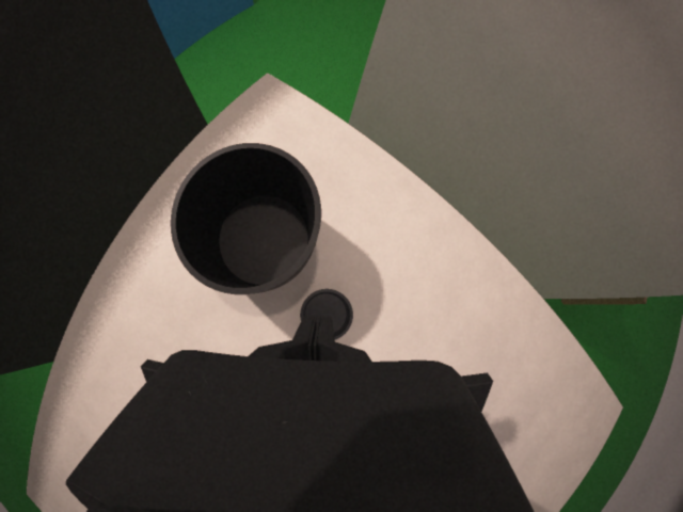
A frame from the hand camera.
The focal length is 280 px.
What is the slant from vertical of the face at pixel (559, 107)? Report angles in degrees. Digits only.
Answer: 0
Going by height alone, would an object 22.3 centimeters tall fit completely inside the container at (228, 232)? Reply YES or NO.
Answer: NO
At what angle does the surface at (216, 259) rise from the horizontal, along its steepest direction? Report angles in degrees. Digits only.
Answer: 86
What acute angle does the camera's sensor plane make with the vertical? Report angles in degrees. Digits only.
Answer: 80
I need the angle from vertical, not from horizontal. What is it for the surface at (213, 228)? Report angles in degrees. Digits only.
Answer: 4
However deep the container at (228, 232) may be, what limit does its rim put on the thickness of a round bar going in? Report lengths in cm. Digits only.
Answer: 10.5
